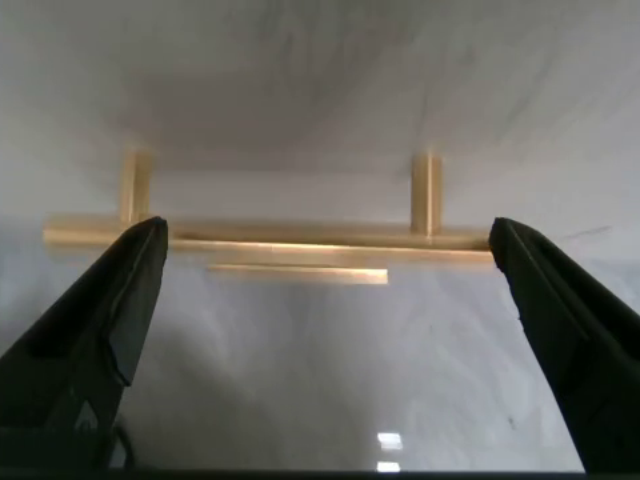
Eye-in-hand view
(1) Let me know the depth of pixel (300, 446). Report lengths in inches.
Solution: 20.1 in
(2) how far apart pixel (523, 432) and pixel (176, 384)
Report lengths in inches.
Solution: 16.2 in
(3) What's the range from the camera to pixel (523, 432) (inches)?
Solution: 20.2 in
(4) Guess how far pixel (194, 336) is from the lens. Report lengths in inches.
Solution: 20.7 in
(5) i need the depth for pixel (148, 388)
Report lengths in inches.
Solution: 20.4 in
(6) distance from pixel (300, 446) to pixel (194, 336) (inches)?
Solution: 7.1 in
